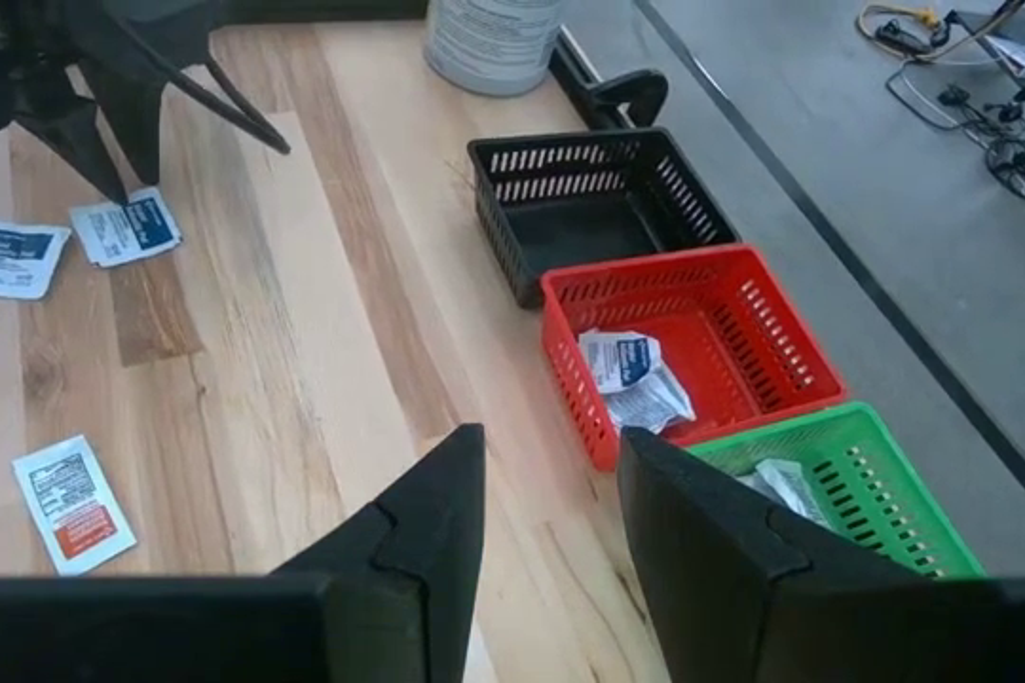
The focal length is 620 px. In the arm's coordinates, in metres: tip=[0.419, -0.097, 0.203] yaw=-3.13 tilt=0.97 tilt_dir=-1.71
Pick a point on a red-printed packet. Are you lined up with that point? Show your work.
Red-printed packet: pixel (86, 534)
Spot straight below the gripper: (417, 639)
Offset right in the image ≈ -0.151 m
Offset up in the image ≈ 0.038 m
Image right, in the arm's axes = (cos(yaw), sin(yaw)) = (cos(-3.13), sin(-3.13)) = (-1.000, -0.012)
Image up, in the arm's axes = (-sin(yaw), cos(yaw)) = (0.012, -1.000)
Move = offset right × image right + offset up × image up = -0.151 × (-1.000, -0.012) + 0.038 × (0.012, -1.000) = (0.151, -0.036) m
Target = tip + move = (0.419, -0.097) + (0.151, -0.036) = (0.570, -0.133) m
Distance to move = √(0.151² + (-0.036)²) = 0.155 m
Lined up (within 0.02 m)? 0.155 ≥ 0.02, so no
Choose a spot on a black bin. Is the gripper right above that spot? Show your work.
Black bin: pixel (593, 196)
Spot straight below the gripper: (417, 639)
Offset right in the image ≈ 0.110 m
Offset up in the image ≈ 0.304 m
Image right, in the arm's axes = (cos(yaw), sin(yaw)) = (cos(-3.13), sin(-3.13)) = (-1.000, -0.012)
Image up, in the arm's axes = (-sin(yaw), cos(yaw)) = (0.012, -1.000)
Move = offset right × image right + offset up × image up = 0.110 × (-1.000, -0.012) + 0.304 × (0.012, -1.000) = (-0.106, -0.305) m
Target = tip + move = (0.419, -0.097) + (-0.106, -0.305) = (0.313, -0.402) m
Distance to move = √((-0.106)² + (-0.305)²) = 0.323 m
Lined up (within 0.02 m)? 0.323 ≥ 0.02, so no
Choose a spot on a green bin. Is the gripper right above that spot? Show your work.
Green bin: pixel (879, 505)
Spot straight below the gripper: (417, 639)
Offset right in the image ≈ 0.247 m
Offset up in the image ≈ 0.069 m
Image right, in the arm's axes = (cos(yaw), sin(yaw)) = (cos(-3.13), sin(-3.13)) = (-1.000, -0.012)
Image up, in the arm's axes = (-sin(yaw), cos(yaw)) = (0.012, -1.000)
Move = offset right × image right + offset up × image up = 0.247 × (-1.000, -0.012) + 0.069 × (0.012, -1.000) = (-0.246, -0.072) m
Target = tip + move = (0.419, -0.097) + (-0.246, -0.072) = (0.173, -0.169) m
Distance to move = √((-0.246)² + (-0.072)²) = 0.256 m
Lined up (within 0.02 m)? 0.256 ≥ 0.02, so no
